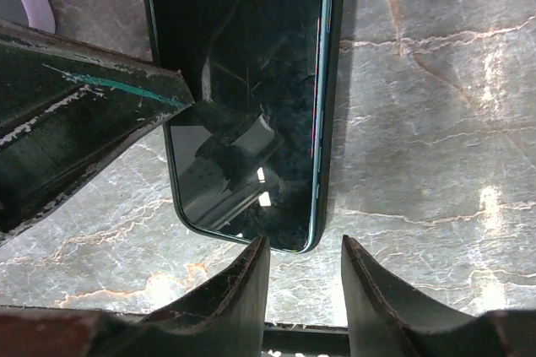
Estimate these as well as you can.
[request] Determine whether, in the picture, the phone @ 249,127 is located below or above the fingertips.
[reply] The phone @ 249,127 appears above the fingertips in the picture.
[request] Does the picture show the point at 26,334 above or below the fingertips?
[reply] In the picture, the point at 26,334 is below the fingertips.
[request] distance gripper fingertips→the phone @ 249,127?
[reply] Something like 5.5 centimetres.
